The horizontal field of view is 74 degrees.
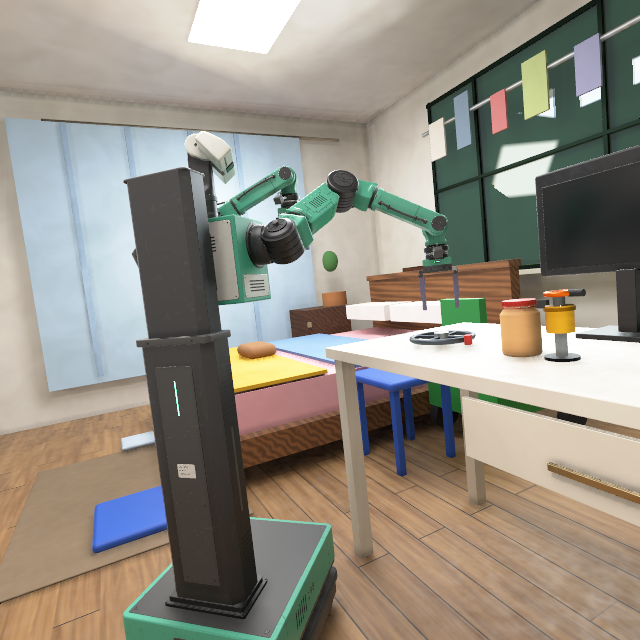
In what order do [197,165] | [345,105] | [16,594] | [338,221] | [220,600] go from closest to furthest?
[220,600]
[197,165]
[16,594]
[345,105]
[338,221]

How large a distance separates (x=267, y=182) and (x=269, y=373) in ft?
4.185

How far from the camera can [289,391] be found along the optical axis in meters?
2.219

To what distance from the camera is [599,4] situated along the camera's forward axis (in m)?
2.581

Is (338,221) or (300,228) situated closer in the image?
(300,228)

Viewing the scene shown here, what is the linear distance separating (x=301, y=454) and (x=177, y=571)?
57.59 inches

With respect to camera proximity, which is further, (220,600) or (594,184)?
(594,184)

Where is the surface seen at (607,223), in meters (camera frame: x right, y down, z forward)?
(0.743, -0.250, 1.087)

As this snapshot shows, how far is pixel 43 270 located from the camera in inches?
138.26

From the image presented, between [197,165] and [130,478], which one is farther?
[130,478]

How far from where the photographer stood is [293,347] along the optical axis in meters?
3.313

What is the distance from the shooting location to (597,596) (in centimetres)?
119.0

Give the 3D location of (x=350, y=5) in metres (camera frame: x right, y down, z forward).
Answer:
(0.206, -2.121, 2.835)

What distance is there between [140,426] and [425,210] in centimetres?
298.0

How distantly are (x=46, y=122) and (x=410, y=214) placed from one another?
369.8 cm

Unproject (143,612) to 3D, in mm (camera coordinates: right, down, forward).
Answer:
(-412, 683, 982)

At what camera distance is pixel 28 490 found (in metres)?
2.326

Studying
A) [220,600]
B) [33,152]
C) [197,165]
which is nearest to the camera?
[220,600]

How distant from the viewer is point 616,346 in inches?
38.94

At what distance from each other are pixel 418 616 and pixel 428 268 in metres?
0.989

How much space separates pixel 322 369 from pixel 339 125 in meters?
3.570

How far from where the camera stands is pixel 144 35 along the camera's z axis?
291.9 centimetres

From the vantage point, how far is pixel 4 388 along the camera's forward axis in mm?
3491
